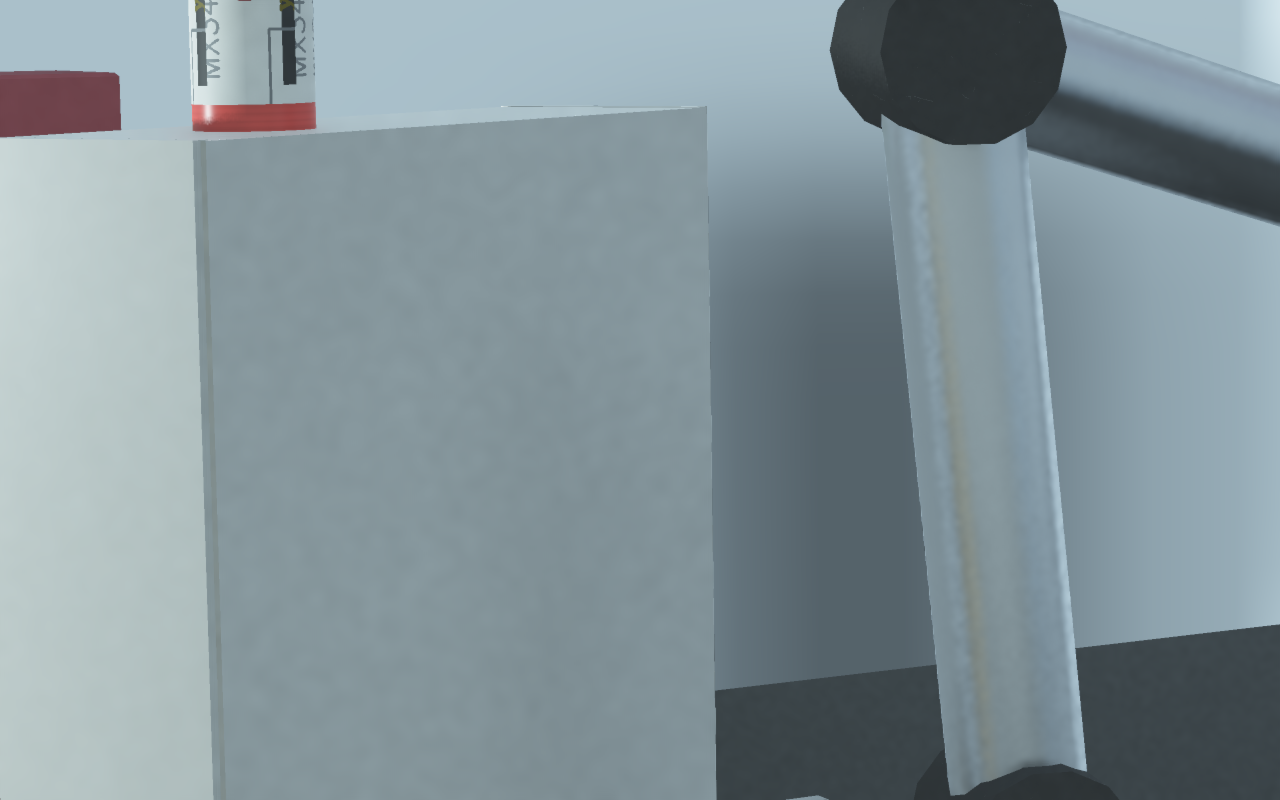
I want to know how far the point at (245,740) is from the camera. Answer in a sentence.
Its depth is about 1.81 m.
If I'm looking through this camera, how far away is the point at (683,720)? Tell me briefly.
Roughly 2.19 m.
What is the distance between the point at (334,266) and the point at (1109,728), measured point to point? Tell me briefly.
Around 5.19 m.
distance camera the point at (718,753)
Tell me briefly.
Close to 6.70 m.
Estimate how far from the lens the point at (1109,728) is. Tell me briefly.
6.87 m, roughly.
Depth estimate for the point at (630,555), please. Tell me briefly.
Depth: 2.12 m.
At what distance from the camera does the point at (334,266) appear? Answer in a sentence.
It's 1.85 m away.
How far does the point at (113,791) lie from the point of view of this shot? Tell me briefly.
Approximately 1.83 m.
